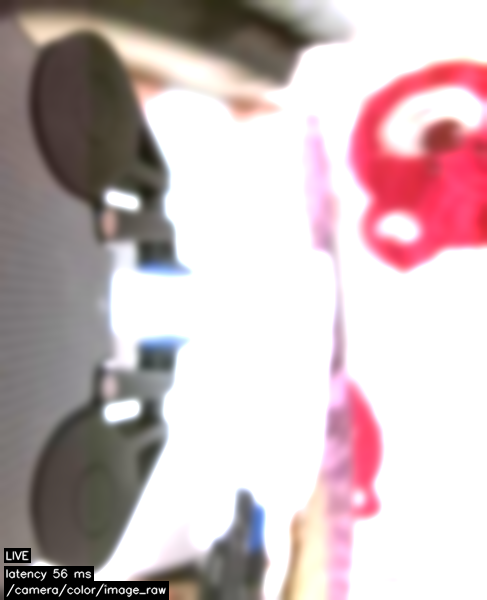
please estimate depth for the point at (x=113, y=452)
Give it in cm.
~5.8cm

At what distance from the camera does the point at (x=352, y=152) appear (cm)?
~26.8cm

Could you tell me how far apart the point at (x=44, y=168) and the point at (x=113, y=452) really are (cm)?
~6.6cm

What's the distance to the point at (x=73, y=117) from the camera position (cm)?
~4.2cm

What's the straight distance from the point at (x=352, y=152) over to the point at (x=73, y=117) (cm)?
~30.0cm

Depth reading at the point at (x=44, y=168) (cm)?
~3.9cm

